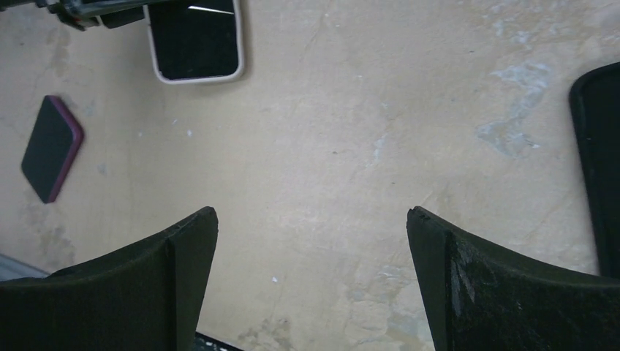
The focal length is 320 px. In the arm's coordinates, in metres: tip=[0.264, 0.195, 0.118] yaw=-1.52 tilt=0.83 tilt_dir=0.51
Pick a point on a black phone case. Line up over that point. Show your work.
Black phone case: at (595, 91)
Spot straight below the gripper: (374, 178)
Offset right in the image ≈ 0.126 m
Offset up in the image ≈ 0.060 m
Image right, in the arm's axes = (cos(yaw), sin(yaw)) = (cos(-1.52), sin(-1.52)) = (0.051, -0.999)
Image up, in the arm's axes = (-sin(yaw), cos(yaw)) = (0.999, 0.051)
Move = offset right * image right + offset up * image up = 0.126 * (0.051, -0.999) + 0.060 * (0.999, 0.051) = (0.066, -0.123) m
Goal = tip + move = (0.264, 0.195) + (0.066, -0.123) = (0.330, 0.072) m
Length of the move = sqrt(0.066^2 + (-0.123)^2) = 0.140 m
Lined up to begin with (within 0.02 m)? 0.140 >= 0.02, so no
